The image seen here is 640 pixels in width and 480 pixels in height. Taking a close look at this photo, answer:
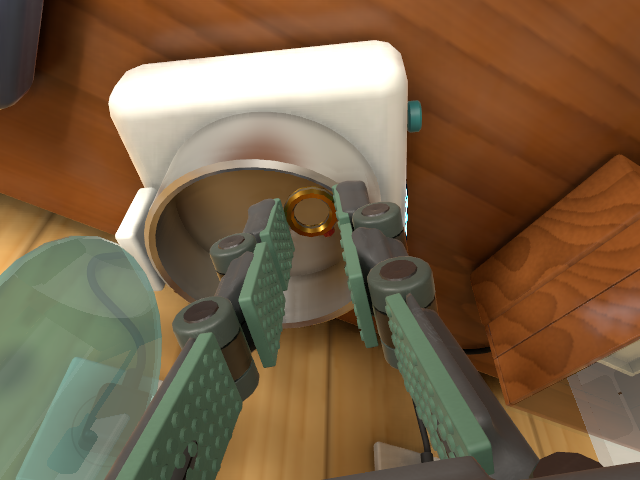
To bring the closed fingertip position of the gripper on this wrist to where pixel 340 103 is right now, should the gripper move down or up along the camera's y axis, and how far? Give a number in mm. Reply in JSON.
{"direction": "up", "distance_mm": 72}

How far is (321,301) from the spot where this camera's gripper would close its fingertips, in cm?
14.2

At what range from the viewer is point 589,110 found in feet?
0.977

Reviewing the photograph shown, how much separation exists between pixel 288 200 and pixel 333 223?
21mm

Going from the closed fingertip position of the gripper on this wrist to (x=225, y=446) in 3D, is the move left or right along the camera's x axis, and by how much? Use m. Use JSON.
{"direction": "left", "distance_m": 0.019}

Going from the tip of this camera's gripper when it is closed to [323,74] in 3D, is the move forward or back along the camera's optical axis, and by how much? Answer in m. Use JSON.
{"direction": "forward", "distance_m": 0.067}

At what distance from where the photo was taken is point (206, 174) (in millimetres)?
219

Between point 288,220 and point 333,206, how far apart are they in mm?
19

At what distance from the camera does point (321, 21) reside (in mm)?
265

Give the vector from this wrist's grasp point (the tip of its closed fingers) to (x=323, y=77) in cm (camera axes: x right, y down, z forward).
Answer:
(0.5, -8.4, 6.7)

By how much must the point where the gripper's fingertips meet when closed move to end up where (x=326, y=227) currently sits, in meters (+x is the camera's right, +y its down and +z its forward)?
(0.006, -0.005, 0.019)

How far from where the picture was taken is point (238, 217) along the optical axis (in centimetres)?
29.4

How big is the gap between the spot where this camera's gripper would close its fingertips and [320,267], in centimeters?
15.6

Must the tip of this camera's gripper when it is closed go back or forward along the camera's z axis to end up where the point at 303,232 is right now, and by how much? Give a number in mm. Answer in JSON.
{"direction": "forward", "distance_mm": 20}

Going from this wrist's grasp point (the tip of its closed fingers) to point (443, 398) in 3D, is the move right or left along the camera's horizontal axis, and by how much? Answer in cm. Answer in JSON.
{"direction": "right", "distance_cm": 2.3}

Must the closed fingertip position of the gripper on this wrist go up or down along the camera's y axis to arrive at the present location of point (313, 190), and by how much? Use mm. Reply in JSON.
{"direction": "up", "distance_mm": 19}

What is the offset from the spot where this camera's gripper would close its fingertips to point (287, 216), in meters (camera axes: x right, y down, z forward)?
(-0.010, -0.009, 0.015)

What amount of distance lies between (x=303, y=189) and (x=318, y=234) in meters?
0.021

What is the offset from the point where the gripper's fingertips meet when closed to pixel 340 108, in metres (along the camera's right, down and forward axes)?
(0.014, -0.070, 0.073)

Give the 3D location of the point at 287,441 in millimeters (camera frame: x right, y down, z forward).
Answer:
(-27, 165, 374)
